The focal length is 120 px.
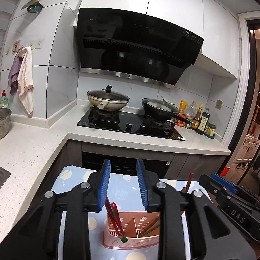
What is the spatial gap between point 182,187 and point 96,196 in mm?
538

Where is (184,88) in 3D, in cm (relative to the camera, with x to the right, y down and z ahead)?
(58.4, -43.4, 117.4)

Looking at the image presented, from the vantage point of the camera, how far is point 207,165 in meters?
0.871

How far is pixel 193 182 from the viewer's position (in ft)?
1.716

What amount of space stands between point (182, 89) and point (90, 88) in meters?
0.943

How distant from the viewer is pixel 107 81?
3.528 feet

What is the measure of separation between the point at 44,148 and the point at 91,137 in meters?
0.264

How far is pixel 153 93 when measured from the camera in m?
1.165

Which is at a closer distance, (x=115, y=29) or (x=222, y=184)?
(x=222, y=184)

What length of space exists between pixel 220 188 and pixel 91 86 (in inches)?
46.52

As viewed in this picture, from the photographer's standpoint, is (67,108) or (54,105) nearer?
(54,105)

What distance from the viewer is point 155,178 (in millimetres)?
93

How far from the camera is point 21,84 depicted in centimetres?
42.3

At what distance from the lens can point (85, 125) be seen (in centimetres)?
72.6

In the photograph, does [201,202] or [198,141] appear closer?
[201,202]

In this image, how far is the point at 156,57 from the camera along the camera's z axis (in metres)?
0.845

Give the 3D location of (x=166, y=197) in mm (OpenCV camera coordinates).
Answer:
(24, 42, 67)
